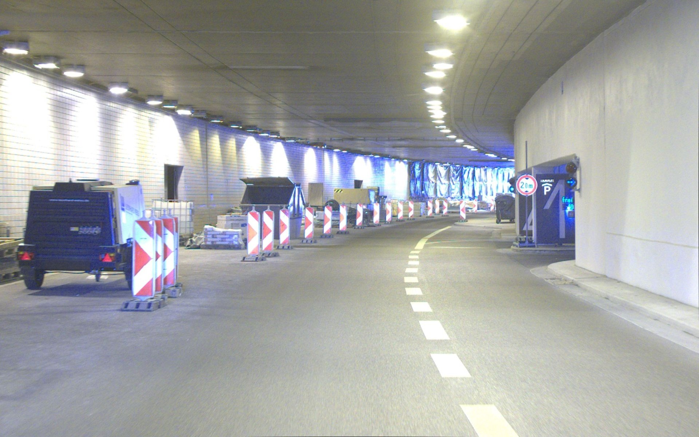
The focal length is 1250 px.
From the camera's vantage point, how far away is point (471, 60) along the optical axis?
2663 centimetres

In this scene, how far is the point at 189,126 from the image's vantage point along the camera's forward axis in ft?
141

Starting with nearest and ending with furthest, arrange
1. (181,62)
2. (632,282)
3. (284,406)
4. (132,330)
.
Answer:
(284,406) < (132,330) < (632,282) < (181,62)

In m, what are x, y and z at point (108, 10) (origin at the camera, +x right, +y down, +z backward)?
(-3.77, -3.19, -19.67)

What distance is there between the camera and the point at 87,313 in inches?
640

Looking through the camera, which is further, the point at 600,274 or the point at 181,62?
the point at 181,62

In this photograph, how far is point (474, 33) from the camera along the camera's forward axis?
22100 mm

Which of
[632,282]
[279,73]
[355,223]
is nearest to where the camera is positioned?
[632,282]

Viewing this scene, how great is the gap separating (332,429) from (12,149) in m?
18.7

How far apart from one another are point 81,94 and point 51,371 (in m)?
20.6

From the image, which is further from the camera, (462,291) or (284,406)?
(462,291)

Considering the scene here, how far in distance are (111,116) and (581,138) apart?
43.5 ft

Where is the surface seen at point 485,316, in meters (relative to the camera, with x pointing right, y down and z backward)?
(1.78, 1.31, -16.03)

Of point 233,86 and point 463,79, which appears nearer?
point 463,79

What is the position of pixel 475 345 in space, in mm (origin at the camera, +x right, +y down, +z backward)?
(1321, 1345, -12836)

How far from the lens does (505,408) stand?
913 centimetres

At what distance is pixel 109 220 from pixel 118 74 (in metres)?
14.3

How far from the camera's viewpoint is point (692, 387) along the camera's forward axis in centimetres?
1011

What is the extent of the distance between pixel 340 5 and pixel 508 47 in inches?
246

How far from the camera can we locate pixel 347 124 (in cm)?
5241

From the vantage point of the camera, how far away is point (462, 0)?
18.4m

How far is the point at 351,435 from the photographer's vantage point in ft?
26.3

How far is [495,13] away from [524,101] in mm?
20059
